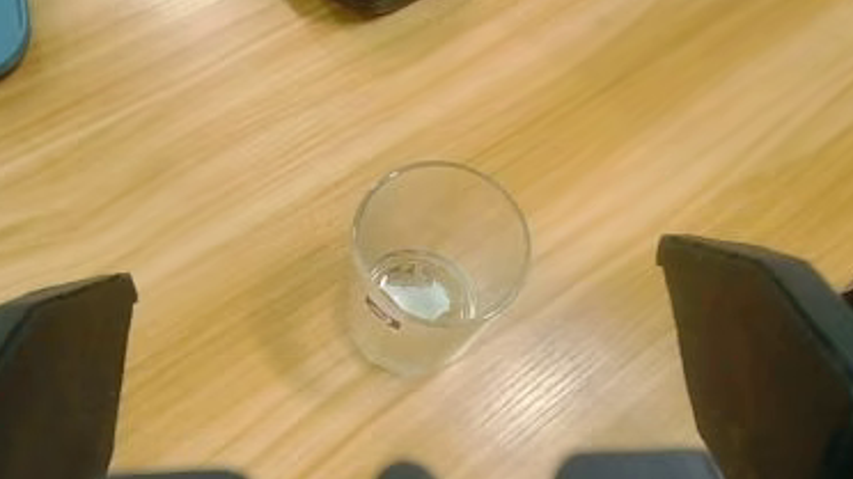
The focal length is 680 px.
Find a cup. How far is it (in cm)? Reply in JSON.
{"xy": [441, 234], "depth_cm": 32.3}
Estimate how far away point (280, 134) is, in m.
0.368
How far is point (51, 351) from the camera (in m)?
0.094
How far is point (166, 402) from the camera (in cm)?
31.6
